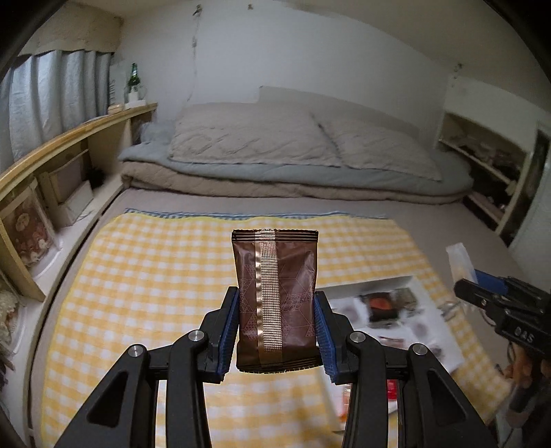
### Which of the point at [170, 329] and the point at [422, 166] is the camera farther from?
the point at [422, 166]

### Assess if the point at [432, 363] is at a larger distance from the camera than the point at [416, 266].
no

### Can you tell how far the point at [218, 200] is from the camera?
73.5cm

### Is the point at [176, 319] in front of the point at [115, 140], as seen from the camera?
yes

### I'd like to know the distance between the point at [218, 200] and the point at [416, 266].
67.9cm

